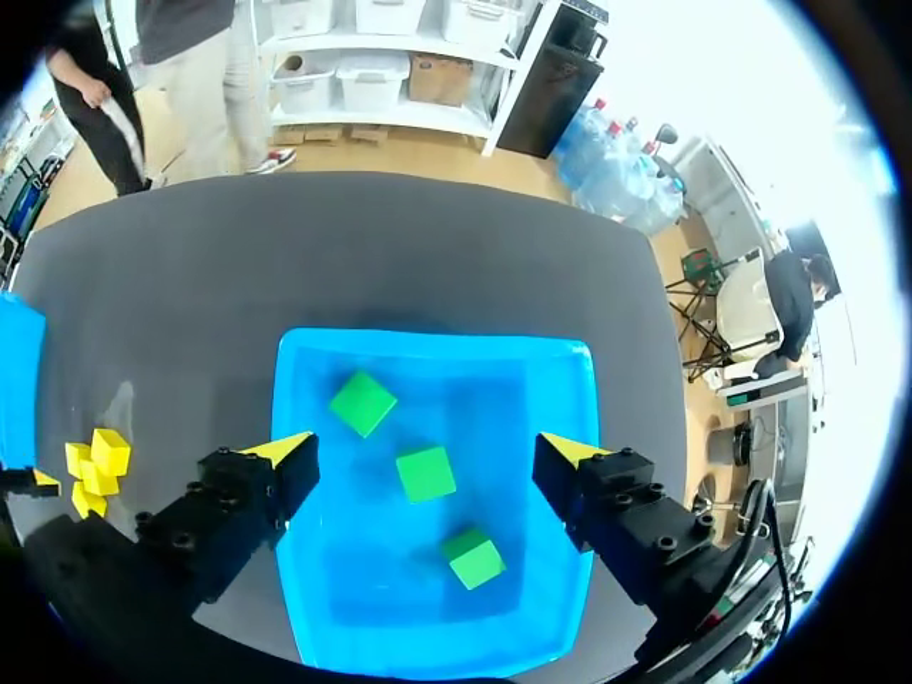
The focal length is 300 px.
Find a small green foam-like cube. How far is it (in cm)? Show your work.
Position in the image: (362, 402)
Edges: (343, 386), (382, 420)
Size in pixels = √((382 - 343)² + (420 - 386)²) = 52 px
Actual size ≈ 3.0 cm
Depth = focal length × actual size / size in pixels = 300 × 3.0 / 52 = 17.3 cm
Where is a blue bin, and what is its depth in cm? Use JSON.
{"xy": [505, 385], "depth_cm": 21.2}
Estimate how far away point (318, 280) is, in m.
0.216
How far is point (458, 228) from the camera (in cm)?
25.2
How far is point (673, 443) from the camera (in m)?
0.237
